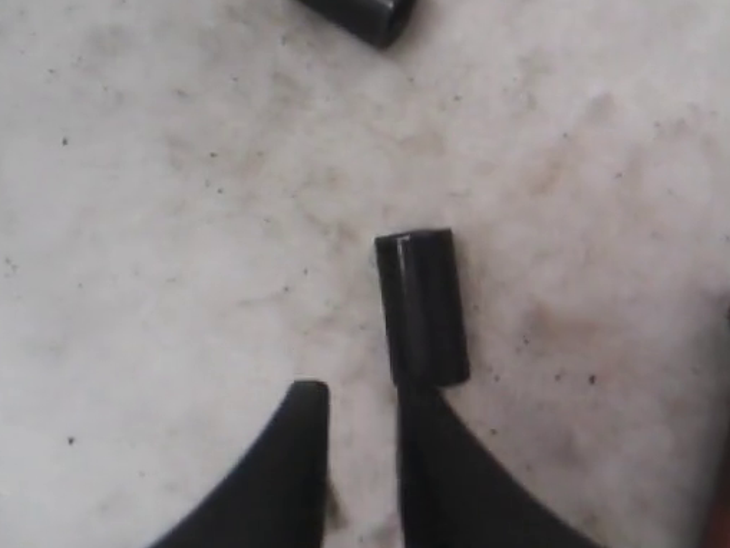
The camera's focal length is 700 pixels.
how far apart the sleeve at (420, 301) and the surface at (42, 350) 4.0 inches
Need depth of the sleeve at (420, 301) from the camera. 6.0 inches
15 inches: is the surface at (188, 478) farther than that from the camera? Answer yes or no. No
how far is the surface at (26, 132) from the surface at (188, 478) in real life 3.8 inches
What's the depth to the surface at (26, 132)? 7.0 inches
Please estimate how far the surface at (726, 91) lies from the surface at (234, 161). 4.4 inches
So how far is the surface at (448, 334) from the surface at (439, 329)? 0.1 inches
